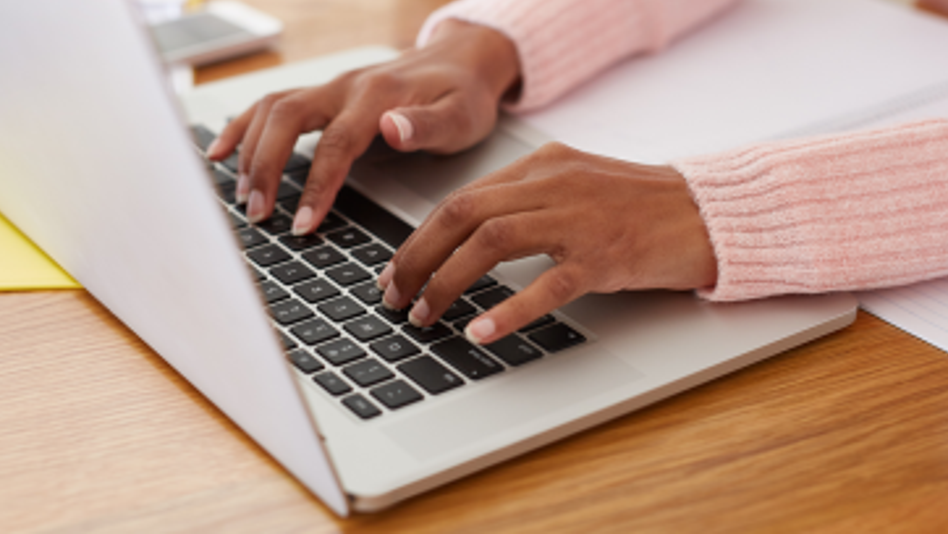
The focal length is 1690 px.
From this vantage point, how far off is the laptop keyboard? Answer in centimetres. Return JSON. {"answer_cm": 85.2}
How far away does the point at [514, 197] sit from the point where this was shot? Answer in centimetres. Return JSON. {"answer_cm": 86.1}
Report the depth value at the point at [496, 210]. Answer in centimetres. Return JSON. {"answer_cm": 85.7}
